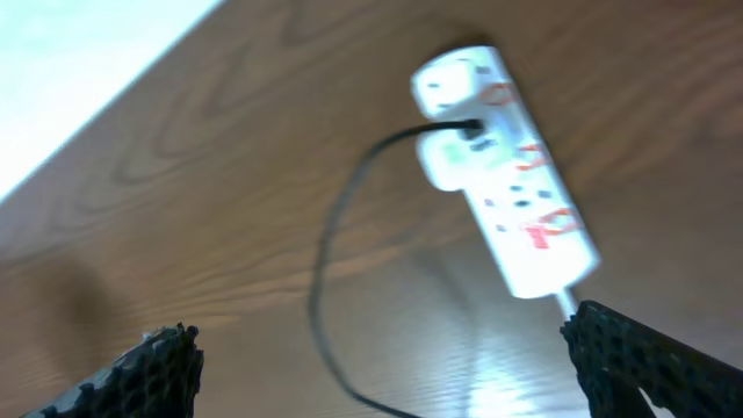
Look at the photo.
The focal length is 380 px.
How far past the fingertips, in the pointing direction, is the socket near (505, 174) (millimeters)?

205

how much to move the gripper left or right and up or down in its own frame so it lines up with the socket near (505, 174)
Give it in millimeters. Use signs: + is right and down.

(105, 27)

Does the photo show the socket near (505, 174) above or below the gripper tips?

above

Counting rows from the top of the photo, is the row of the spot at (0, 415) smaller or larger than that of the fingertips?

larger

